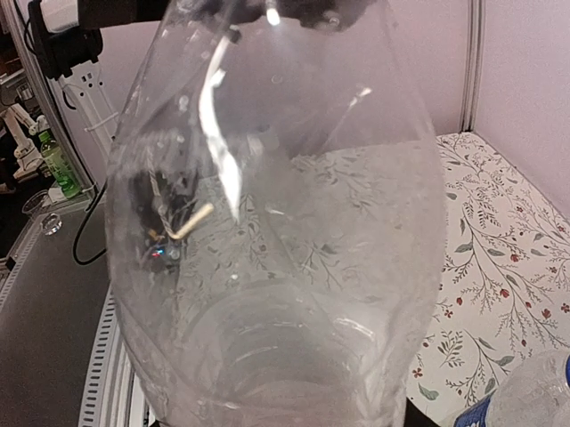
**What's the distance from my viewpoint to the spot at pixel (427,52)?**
Depth: 58.6 cm.

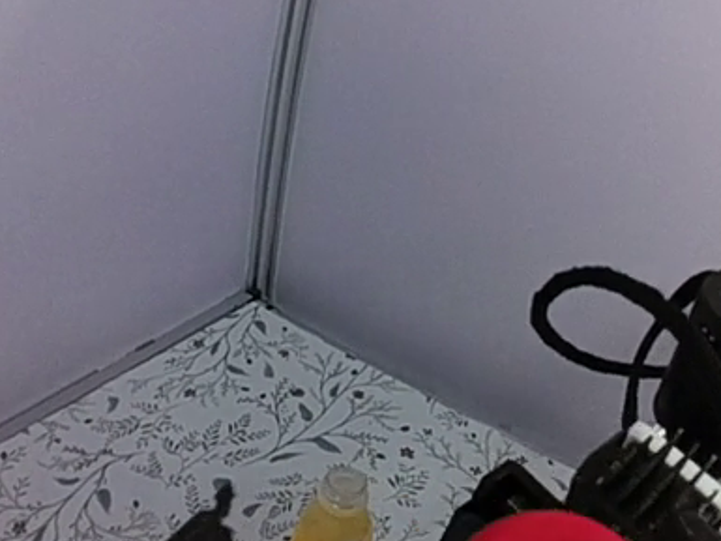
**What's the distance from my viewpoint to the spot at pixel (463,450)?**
Depth: 71.2 cm.

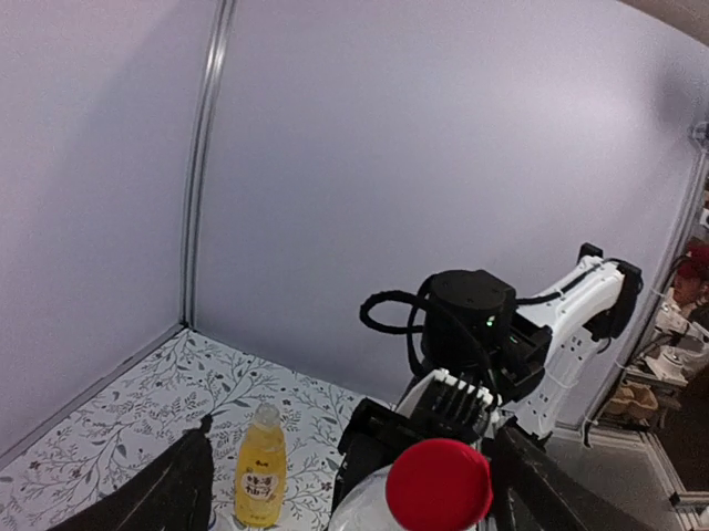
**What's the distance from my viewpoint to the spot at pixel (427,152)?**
Depth: 67.2 cm.

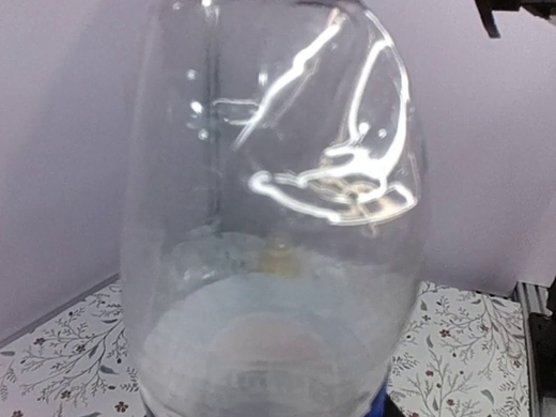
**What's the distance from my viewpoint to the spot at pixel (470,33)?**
Depth: 53.7 cm.

